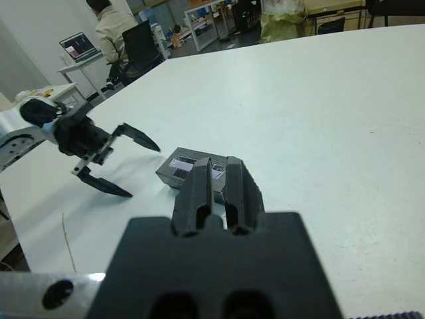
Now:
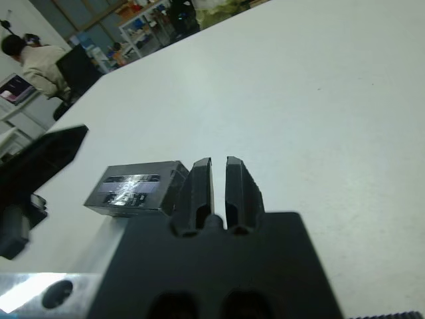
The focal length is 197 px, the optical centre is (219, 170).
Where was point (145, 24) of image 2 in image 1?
[208, 14]
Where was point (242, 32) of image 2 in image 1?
[311, 55]
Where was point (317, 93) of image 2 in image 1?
[370, 135]
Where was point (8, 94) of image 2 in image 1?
[72, 49]
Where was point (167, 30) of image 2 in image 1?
[228, 25]
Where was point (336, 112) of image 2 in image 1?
[383, 156]
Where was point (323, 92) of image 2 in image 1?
[376, 135]
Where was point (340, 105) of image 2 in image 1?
[388, 151]
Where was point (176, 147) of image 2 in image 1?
[232, 146]
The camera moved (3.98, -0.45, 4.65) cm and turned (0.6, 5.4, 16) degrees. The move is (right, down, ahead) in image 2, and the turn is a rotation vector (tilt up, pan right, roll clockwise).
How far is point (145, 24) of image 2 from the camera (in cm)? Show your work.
Same point in image 1: (208, 14)
Lens distortion: small
With the camera's turn undone = (208, 14) rotated by (-0.6, -5.4, -16) degrees = (147, 26)
Shift in x = 147 − 145 = 2 px, too small to triangulate
Depth ≈ 390.9 cm
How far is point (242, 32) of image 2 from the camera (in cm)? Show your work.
Same point in image 1: (311, 55)
Lens distortion: small
With the camera's turn undone = (311, 55) rotated by (-0.6, -5.4, -16) degrees = (256, 44)
Shift in x = 256 − 242 = 14 px
Pixels from centre = 256 − 219 = 37 px
Depth = (focal length × move right − pixels from centre × move ahead) ÷ shift = (197 × 3.98 − 37 × 4.65) ÷ 14 = (784.06 − 172.05) ÷ 14 = 612.01 ÷ 14 = 43.7 cm
